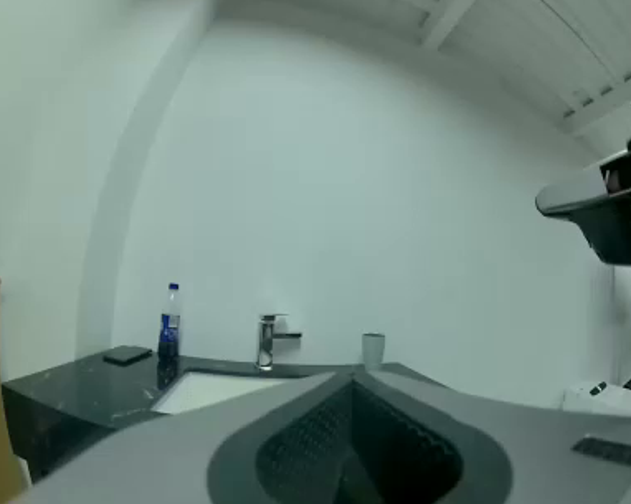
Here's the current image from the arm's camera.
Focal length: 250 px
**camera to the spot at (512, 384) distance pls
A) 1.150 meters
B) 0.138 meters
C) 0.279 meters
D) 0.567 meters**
A)

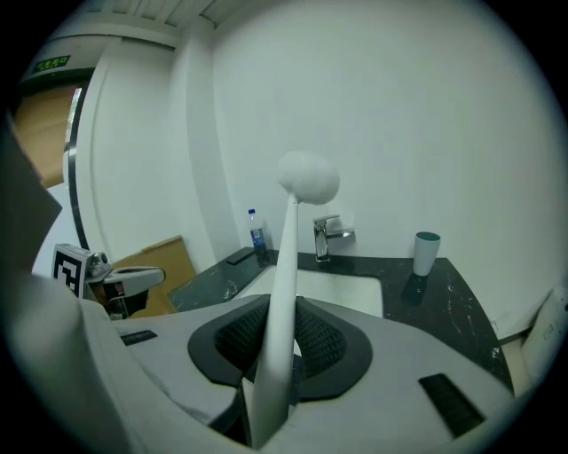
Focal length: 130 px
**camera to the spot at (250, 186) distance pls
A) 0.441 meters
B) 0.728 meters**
B)

